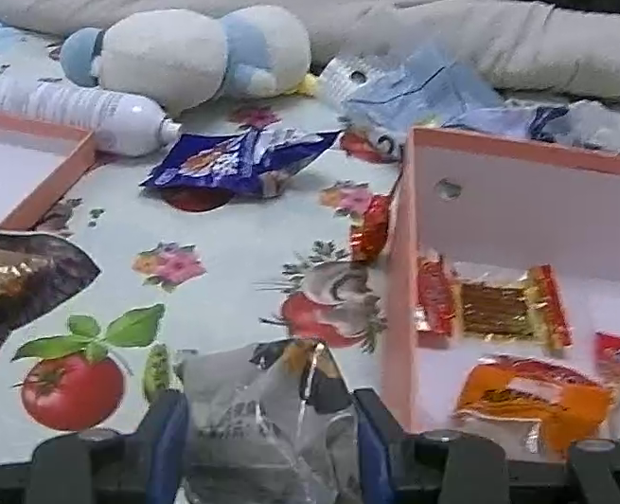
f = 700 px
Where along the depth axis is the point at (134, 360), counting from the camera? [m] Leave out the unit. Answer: 0.464
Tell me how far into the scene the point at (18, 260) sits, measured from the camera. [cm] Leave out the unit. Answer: 21.6
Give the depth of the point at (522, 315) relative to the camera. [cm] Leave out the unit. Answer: 53.2
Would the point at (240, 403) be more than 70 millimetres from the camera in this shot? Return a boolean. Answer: true
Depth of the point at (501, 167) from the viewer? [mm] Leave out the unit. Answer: 527
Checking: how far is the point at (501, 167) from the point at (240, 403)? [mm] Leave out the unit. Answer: 438
